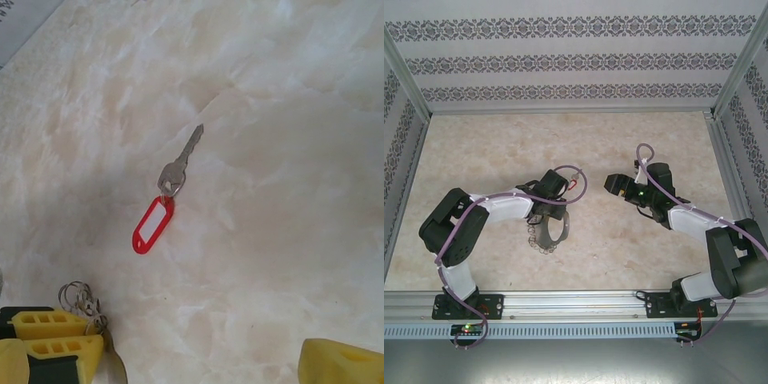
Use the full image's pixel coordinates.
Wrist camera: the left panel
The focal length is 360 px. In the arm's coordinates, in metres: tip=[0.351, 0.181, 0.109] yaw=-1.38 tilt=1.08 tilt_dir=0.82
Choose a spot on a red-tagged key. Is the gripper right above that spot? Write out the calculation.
Red-tagged key: at (171, 177)
Spot straight below the gripper: (329, 352)
Error right in the picture ~ -0.093 m
Error up in the picture ~ 0.119 m
Picture right, in the arm's axes = (cos(yaw), sin(yaw)) = (cos(-1.38), sin(-1.38)) = (0.190, -0.982)
Picture up, in the arm's axes = (-sin(yaw), cos(yaw)) = (0.982, 0.190)
Move = error right * picture right + error up * picture up = -0.093 * (0.190, -0.982) + 0.119 * (0.982, 0.190) = (0.099, 0.114) m
Goal = tip + move = (0.351, 0.181) + (0.099, 0.114) = (0.450, 0.295) m
Length of the move = sqrt(0.099**2 + 0.114**2) = 0.151 m
Lined up (within 0.02 m)? 0.151 >= 0.02, so no
